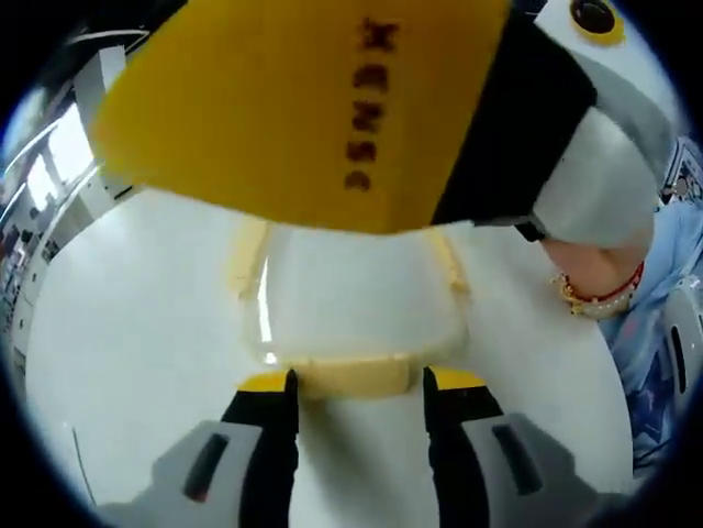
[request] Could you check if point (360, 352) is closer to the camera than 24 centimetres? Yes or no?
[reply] yes
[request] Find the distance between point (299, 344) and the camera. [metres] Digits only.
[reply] 0.161
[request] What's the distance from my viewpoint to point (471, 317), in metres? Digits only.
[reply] 0.171
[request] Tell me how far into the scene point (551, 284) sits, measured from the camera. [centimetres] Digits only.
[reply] 18.9
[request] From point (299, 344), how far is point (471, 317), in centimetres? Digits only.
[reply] 13.9
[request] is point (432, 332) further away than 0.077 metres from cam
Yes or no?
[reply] yes
